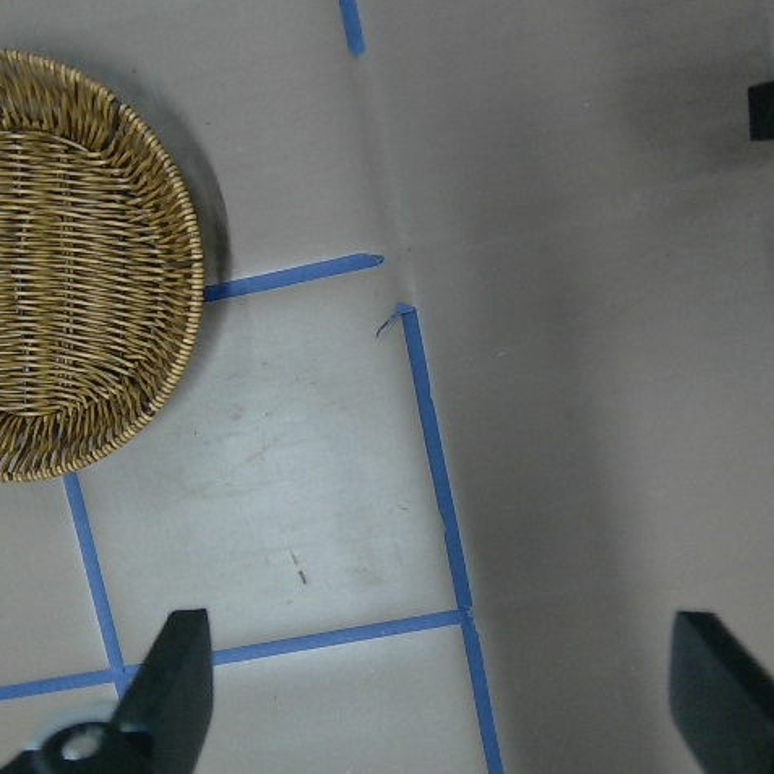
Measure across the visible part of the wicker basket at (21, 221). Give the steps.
Actual span ≈ 24.1 cm
Edge pixels: (21, 52), (21, 479)
Apparent span = 479 - 52 = 427 px
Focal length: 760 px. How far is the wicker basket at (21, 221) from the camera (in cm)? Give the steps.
Distance from the camera = focal length × actual span / apparent span = 760 × 24.1 / 427 = 42.9 cm
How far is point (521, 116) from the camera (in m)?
0.444
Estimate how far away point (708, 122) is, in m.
0.439
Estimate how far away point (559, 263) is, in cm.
45.5
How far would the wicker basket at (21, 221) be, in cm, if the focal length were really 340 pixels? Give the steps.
Distance from the camera = focal length × actual span / apparent span = 340 × 24.1 / 427 = 19.2 cm
